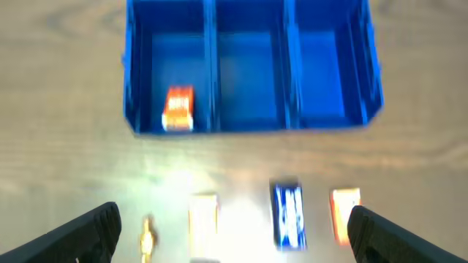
For a robot that picked up the blue tray at 273,58, which way would it carry it to reach the small orange rigid-plastic candy box at 178,114, left or right in the frame? Answer: left
Assuming the blue tray at 273,58 stays put, should the small orange rigid-plastic candy box at 178,114 be carried down or up in the picture to reach it? Answer: up
